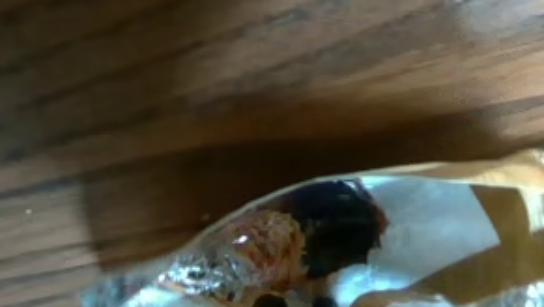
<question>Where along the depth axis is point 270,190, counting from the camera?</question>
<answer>0.093 meters</answer>
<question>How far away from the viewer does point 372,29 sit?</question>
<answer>0.076 meters</answer>
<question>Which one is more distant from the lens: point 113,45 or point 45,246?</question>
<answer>point 45,246</answer>
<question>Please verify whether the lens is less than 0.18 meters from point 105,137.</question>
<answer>yes</answer>
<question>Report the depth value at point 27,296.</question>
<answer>0.103 meters</answer>
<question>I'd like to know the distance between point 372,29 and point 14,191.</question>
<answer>0.055 meters</answer>
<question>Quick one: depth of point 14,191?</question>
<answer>0.087 meters</answer>
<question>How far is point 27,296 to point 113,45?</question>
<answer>0.052 meters</answer>
